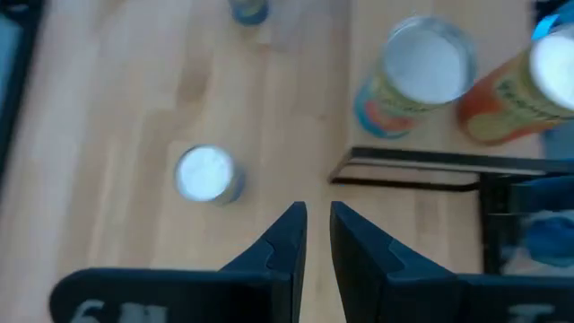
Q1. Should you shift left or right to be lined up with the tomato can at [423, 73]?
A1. Looks like right.

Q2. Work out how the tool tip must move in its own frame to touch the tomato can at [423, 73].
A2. Move the gripper 87 mm right, 46 mm up and 123 mm forward.

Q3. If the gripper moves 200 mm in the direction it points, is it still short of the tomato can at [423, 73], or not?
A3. no

